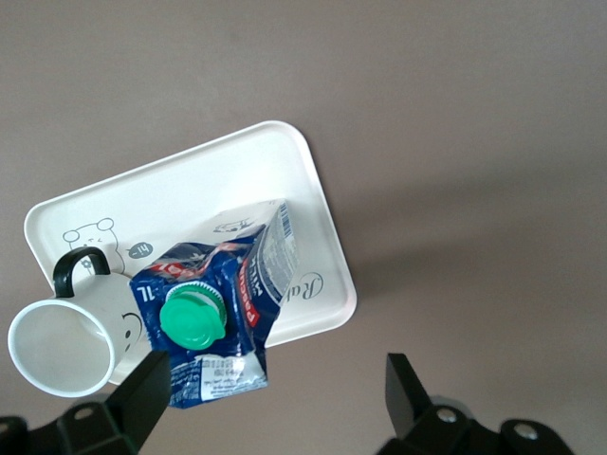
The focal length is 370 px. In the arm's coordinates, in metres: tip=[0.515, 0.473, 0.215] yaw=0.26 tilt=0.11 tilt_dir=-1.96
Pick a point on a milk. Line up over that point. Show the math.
Milk: pixel (215, 318)
Going straight down, the gripper lands at: (307, 244)
Offset right in the picture ≈ -0.033 m
Offset up in the picture ≈ 0.014 m, after correcting for the viewing angle (in raw pixels, the point is below the landing spot)
Picture right, in the arm's axes = (cos(yaw), sin(yaw)) = (cos(0.26), sin(0.26)) = (0.966, 0.257)
Picture up, in the arm's axes = (-sin(yaw), cos(yaw)) = (-0.257, 0.966)
Move = offset right × picture right + offset up × picture up = -0.033 × (0.966, 0.257) + 0.014 × (-0.257, 0.966) = (-0.035, 0.005) m
Goal = tip + move = (0.515, 0.473) + (-0.035, 0.005) = (0.480, 0.478) m
Distance to move = √((-0.035)² + 0.005²) = 0.035 m
Lined up already (within 0.02 m)? 0.035 ≥ 0.02, so no
